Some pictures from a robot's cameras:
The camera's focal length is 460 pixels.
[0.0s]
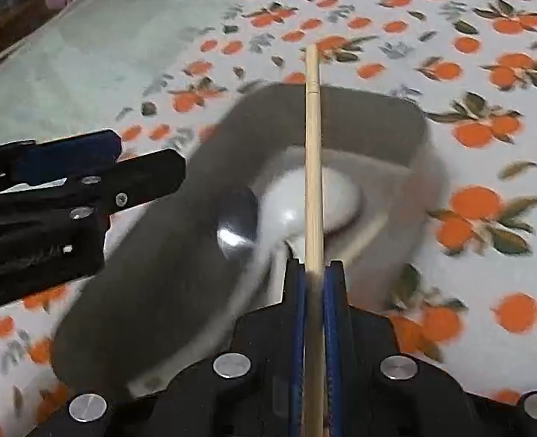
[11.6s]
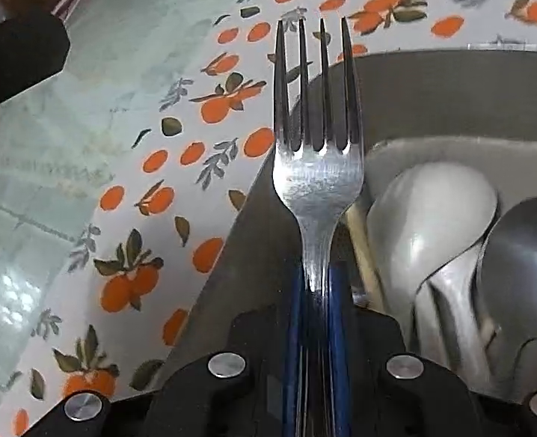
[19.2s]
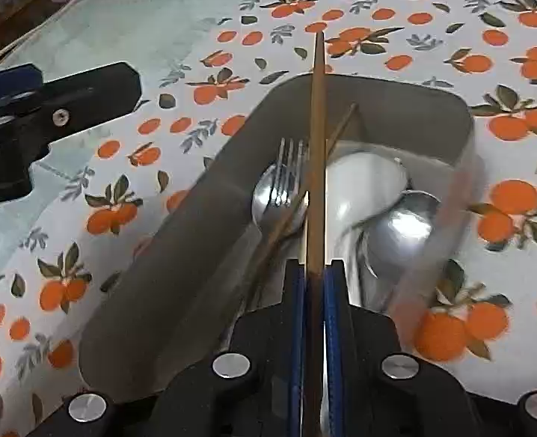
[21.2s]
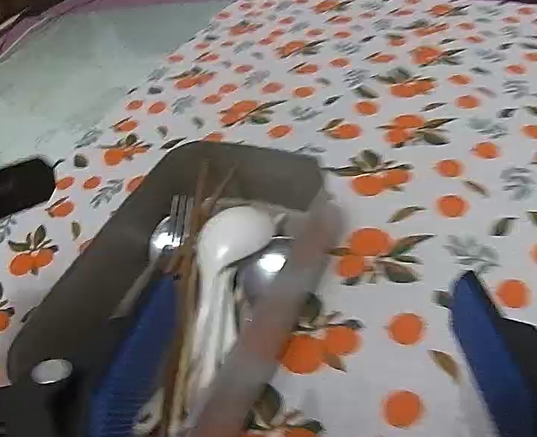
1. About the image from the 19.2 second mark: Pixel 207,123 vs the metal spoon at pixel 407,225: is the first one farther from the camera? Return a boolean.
true
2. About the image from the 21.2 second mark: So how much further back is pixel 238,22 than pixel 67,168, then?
0.190 m farther.
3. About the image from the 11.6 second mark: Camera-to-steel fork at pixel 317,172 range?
About 0.134 m.
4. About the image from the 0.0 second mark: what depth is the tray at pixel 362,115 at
0.253 m.
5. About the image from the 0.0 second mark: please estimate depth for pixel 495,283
Pixel 495,283 sits about 0.205 m away.
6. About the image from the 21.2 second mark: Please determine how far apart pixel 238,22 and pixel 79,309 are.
I get 0.501 m.
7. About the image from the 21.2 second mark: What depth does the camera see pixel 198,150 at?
That's 0.325 m.
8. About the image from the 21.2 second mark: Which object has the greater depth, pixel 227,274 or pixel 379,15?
It's pixel 379,15.
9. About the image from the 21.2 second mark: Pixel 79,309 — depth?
0.267 m.
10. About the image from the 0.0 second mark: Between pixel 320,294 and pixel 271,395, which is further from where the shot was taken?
The farther one is pixel 320,294.
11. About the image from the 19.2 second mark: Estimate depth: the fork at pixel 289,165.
Somewhere near 0.272 m.
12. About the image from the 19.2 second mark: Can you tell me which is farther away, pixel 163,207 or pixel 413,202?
Pixel 163,207 is more distant.
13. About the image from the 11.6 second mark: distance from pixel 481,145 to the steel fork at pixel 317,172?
Around 0.099 m, point to point.
